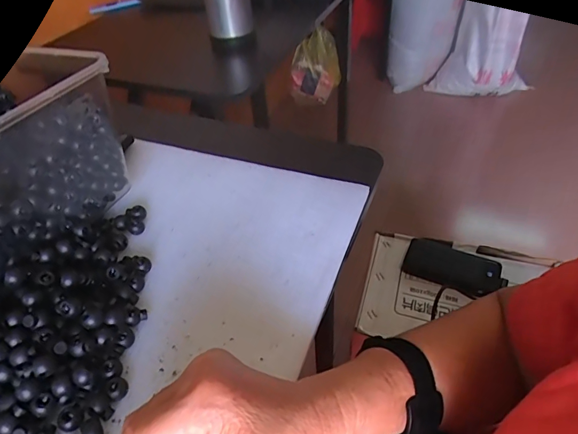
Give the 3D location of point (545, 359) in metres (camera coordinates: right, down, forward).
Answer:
(0.176, 0.098, 0.283)

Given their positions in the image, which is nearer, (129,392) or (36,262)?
(129,392)

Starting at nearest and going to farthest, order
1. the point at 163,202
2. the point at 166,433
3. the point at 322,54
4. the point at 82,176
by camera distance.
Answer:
the point at 166,433
the point at 82,176
the point at 163,202
the point at 322,54

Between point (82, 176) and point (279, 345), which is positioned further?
point (82, 176)

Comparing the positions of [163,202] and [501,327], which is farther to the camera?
[163,202]

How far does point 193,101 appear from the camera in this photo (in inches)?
26.64

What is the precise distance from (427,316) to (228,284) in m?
0.431

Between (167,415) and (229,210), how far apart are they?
0.822 ft

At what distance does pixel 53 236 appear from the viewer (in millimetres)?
360

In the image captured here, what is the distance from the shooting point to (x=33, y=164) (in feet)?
1.066

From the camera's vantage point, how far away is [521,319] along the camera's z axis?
1.062ft

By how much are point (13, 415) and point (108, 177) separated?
215 mm

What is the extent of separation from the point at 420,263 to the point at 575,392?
20.52 inches

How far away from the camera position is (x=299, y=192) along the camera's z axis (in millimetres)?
437

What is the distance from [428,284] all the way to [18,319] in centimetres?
60.7

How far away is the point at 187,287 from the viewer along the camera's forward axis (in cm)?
36.0

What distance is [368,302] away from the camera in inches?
26.97

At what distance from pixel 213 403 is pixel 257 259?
0.607 feet

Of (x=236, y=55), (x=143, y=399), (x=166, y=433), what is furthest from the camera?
(x=236, y=55)

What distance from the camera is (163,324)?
335 millimetres

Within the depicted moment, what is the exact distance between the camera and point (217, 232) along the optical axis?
0.411 meters

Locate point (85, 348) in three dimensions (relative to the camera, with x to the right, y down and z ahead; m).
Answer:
(-0.145, 0.093, 0.293)

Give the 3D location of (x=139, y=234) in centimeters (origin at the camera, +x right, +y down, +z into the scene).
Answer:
(-14.7, 1.8, 40.5)
